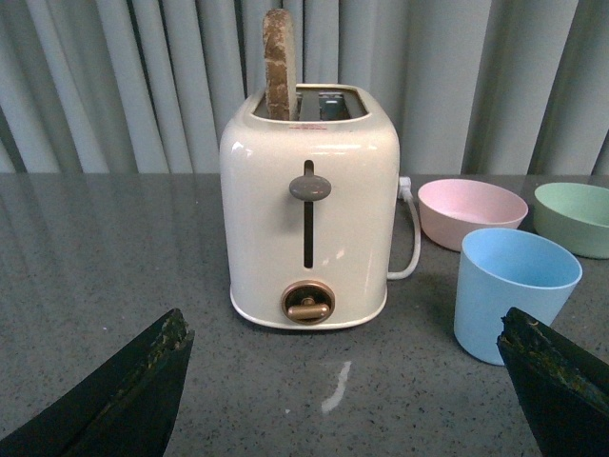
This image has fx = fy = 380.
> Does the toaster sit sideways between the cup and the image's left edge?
Yes
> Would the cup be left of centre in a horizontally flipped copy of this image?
Yes
